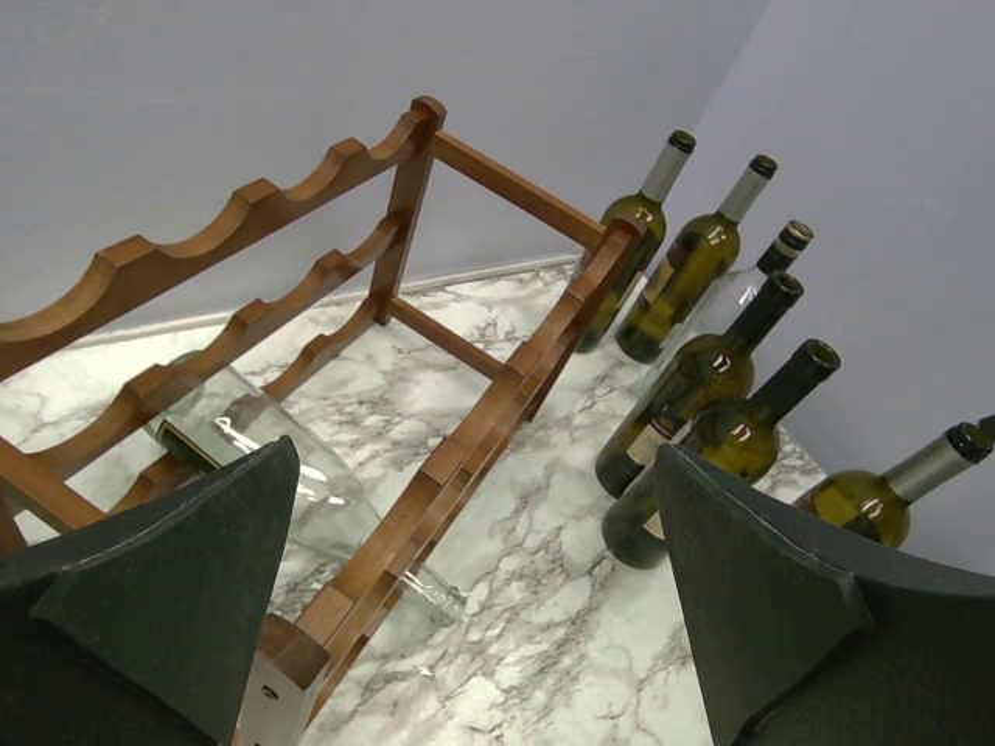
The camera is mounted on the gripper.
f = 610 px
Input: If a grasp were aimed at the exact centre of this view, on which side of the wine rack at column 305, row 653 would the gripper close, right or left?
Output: right
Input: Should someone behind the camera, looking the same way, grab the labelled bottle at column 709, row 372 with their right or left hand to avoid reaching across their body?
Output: right
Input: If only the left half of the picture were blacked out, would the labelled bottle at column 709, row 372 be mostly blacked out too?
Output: no
